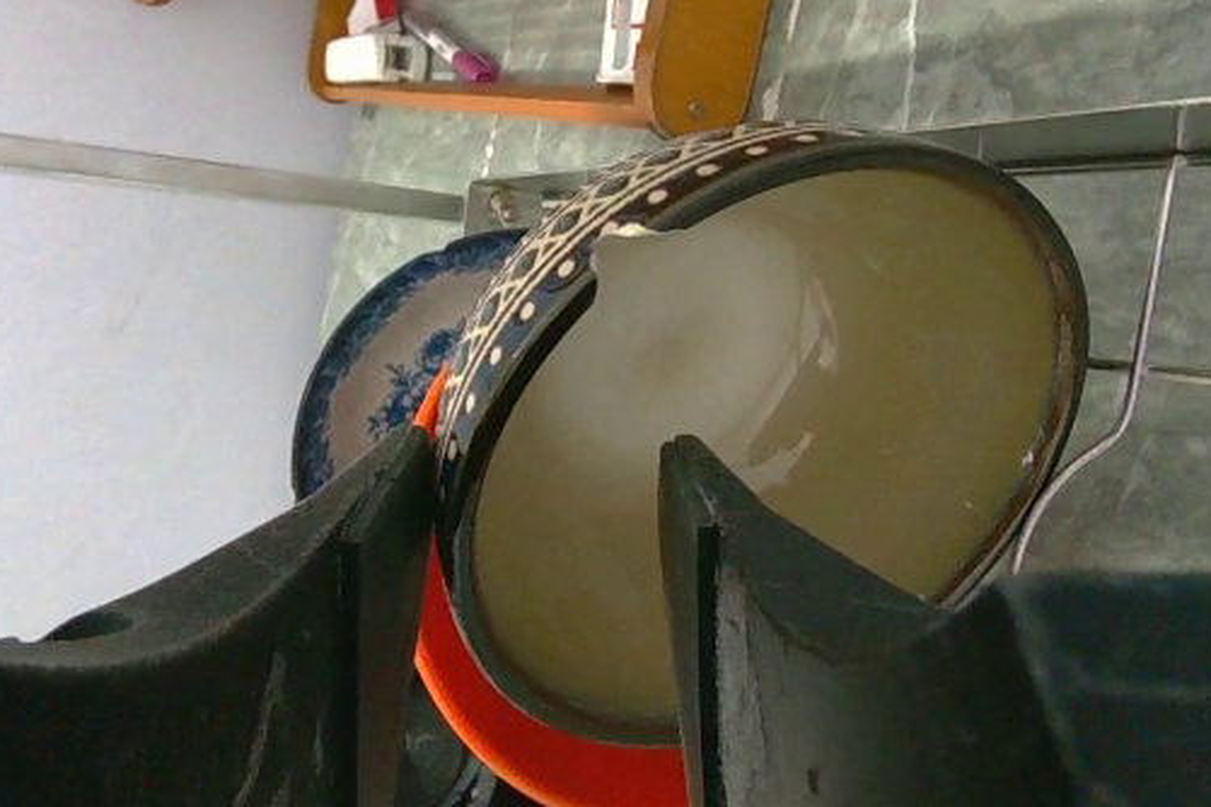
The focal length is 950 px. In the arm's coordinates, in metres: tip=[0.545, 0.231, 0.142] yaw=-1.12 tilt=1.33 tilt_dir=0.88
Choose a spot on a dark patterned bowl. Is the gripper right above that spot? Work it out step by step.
Dark patterned bowl: at (743, 172)
Where the gripper would land: (576, 444)
Offset right in the picture: about 0.036 m
Offset up in the picture: about 0.035 m
Picture right, in the arm's axes = (cos(yaw), sin(yaw)) = (cos(-1.12), sin(-1.12)) = (0.436, -0.900)
Picture up, in the arm's axes = (-sin(yaw), cos(yaw)) = (0.900, 0.436)
Move = offset right * picture right + offset up * picture up = 0.036 * (0.436, -0.900) + 0.035 * (0.900, 0.436) = (0.047, -0.017) m
Target = tip + move = (0.545, 0.231) + (0.047, -0.017) = (0.592, 0.214) m
Distance to move = sqrt(0.047^2 + (-0.017)^2) = 0.050 m
Lined up (within 0.02 m)? 0.050 >= 0.02, so no
